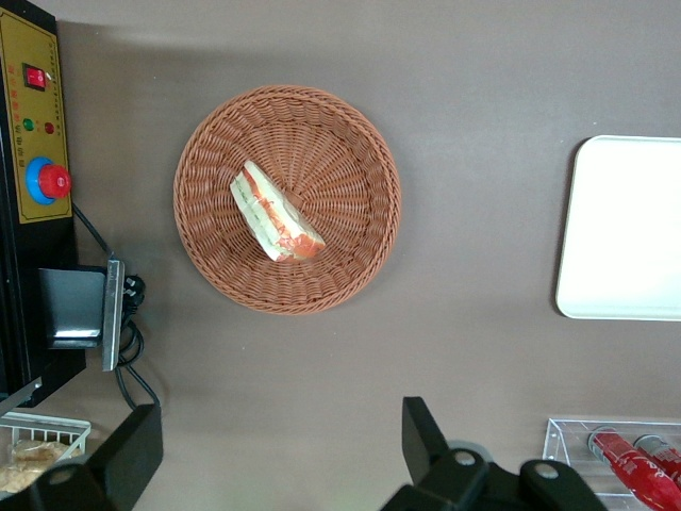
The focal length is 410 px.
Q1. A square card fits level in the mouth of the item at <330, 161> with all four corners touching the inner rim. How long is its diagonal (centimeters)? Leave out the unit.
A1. 27.3

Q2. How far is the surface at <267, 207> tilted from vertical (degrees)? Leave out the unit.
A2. 50

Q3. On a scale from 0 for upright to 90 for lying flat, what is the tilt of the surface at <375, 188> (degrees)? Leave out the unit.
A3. 32

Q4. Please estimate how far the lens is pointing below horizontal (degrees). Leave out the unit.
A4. 79

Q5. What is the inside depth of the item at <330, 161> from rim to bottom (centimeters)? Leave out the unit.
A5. 4.2

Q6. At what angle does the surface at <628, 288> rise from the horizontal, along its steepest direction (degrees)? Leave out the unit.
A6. 0

